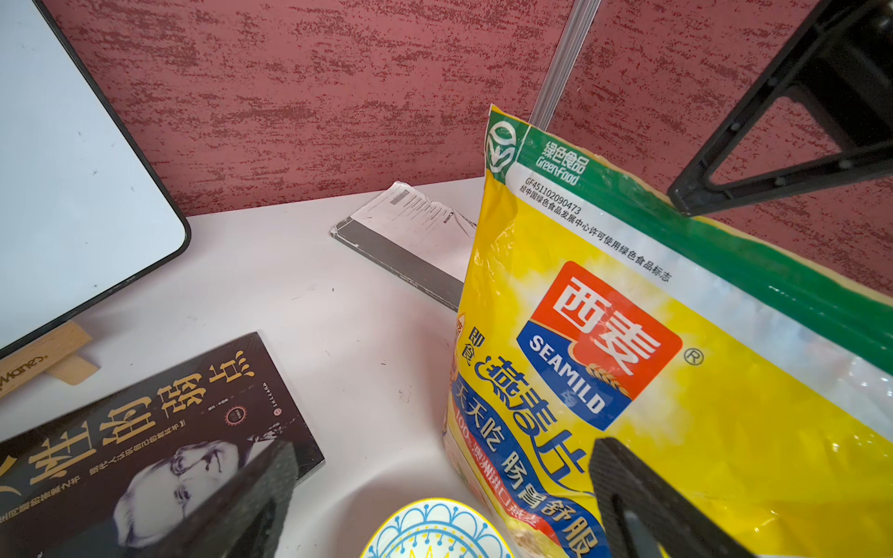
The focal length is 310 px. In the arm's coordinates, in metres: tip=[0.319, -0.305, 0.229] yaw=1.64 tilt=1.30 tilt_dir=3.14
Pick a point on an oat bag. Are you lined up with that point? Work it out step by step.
Oat bag: at (676, 386)
Spot straight below the gripper: below the picture
Offset right in the picture: about 0.115 m
Offset up in the picture: about 0.039 m
Picture right, in the arm's axes = (cos(yaw), sin(yaw)) = (cos(1.64), sin(1.64)) = (-0.069, 0.998)
Picture up, in the arm's axes = (-sin(yaw), cos(yaw)) = (-0.998, -0.069)
Move = offset right * picture right + offset up * picture up = 0.115 * (-0.069, 0.998) + 0.039 * (-0.998, -0.069) = (-0.047, 0.112) m
New position = tip + move = (0.319, -0.305) + (-0.047, 0.112) = (0.272, -0.193) m
Distance to move = sqrt((-0.047)^2 + 0.112^2) = 0.121 m
Lined up (within 0.02 m)? 0.121 >= 0.02, so no
